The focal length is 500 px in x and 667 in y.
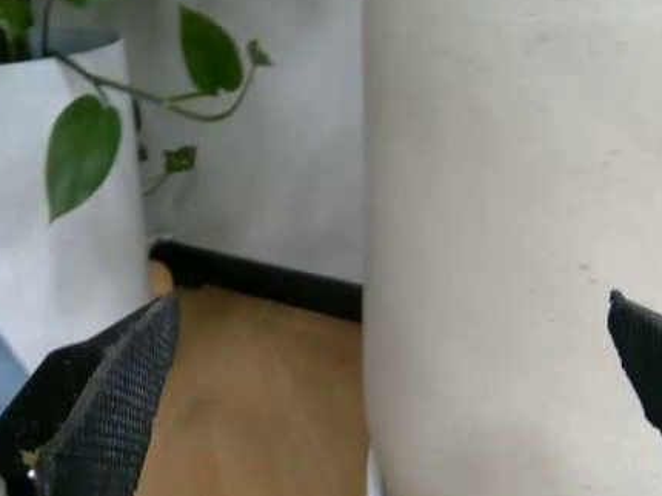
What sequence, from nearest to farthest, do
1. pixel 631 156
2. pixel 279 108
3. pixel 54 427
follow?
pixel 54 427 → pixel 631 156 → pixel 279 108

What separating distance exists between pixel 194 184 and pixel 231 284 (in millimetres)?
175

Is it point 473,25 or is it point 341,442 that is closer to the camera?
point 473,25

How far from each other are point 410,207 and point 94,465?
0.916 ft

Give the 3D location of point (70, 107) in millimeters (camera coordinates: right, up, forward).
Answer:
(-242, 98, 472)

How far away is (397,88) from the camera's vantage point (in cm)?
33.6

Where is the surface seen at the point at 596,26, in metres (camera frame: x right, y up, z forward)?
(0.122, 0.076, 0.230)

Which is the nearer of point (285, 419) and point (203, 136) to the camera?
point (285, 419)

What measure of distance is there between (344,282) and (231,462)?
1.189ft

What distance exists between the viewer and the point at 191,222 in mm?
1089

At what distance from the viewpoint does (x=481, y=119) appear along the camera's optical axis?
0.277m

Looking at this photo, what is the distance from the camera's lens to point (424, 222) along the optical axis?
32.8 cm

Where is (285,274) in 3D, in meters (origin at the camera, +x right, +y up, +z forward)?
(-0.091, -0.042, 1.008)

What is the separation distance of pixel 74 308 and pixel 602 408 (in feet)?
2.049

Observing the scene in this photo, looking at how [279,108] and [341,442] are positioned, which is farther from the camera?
[279,108]

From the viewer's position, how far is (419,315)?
0.349 meters

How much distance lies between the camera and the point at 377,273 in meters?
0.405

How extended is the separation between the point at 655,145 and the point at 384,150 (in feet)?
0.588

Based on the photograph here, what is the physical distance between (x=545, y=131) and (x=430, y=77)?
0.254 feet

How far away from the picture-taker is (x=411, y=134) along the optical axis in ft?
1.073

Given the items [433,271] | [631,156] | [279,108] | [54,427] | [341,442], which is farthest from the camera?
[279,108]

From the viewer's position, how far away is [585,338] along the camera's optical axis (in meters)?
0.267

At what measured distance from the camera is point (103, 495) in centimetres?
8.4
